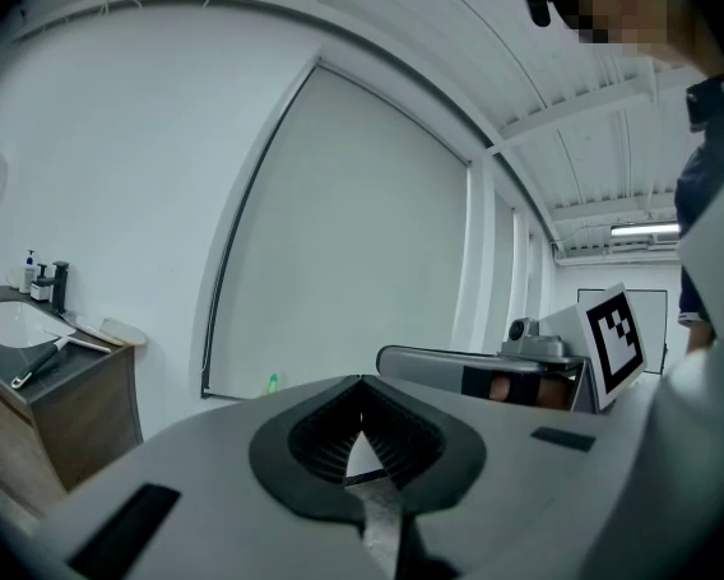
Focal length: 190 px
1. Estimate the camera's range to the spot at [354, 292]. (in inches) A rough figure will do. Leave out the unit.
42
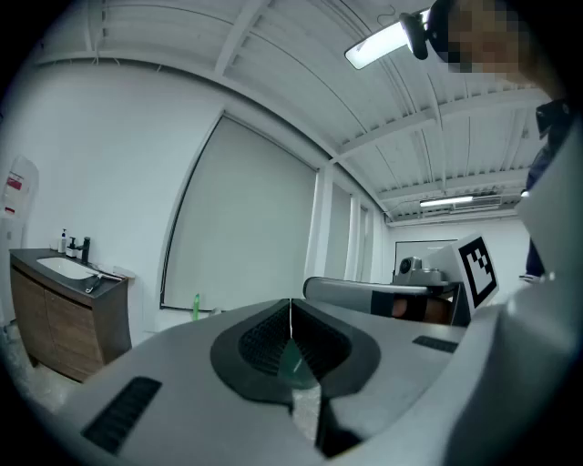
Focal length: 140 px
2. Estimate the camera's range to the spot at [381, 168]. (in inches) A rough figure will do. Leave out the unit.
91
